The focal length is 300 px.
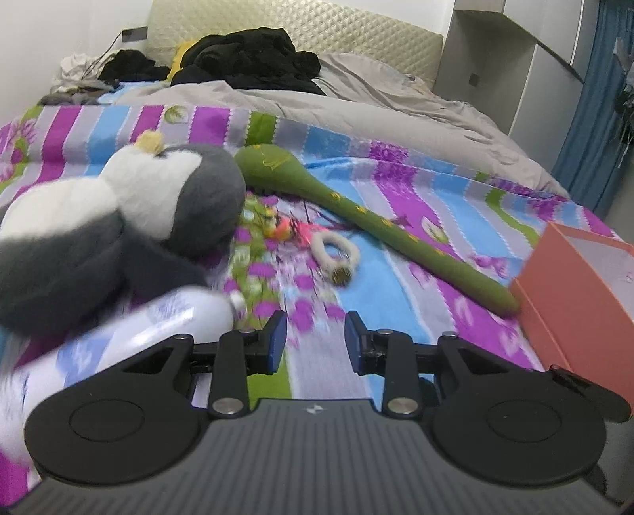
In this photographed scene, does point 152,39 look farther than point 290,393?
Yes

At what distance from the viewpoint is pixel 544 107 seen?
1.423 metres

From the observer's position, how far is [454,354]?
84 mm

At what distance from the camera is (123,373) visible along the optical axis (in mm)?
63

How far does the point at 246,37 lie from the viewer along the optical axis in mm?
742

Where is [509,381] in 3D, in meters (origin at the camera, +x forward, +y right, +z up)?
(0.060, 0.051, -0.035)

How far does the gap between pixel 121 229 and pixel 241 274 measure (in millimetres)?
121

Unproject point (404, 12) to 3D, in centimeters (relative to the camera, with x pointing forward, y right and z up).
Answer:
(139.5, 56.8, 151.4)

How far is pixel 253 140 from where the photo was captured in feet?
1.545

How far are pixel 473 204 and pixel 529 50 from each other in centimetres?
172.2

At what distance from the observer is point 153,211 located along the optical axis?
21.4 cm

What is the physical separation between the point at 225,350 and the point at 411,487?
2.67 inches

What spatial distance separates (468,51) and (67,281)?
2.354m

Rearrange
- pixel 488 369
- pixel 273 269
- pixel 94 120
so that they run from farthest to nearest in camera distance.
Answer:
1. pixel 94 120
2. pixel 273 269
3. pixel 488 369

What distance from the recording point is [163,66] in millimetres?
1233

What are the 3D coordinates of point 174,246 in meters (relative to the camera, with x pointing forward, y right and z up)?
(0.229, -0.118, 0.002)

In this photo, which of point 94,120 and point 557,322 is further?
point 94,120

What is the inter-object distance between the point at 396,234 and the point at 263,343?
0.912ft

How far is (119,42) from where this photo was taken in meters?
1.151

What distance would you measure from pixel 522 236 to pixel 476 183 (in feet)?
0.454

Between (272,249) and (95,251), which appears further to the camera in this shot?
(272,249)

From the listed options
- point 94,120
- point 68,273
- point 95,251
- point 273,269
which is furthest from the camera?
point 94,120

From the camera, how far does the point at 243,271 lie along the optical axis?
282 millimetres
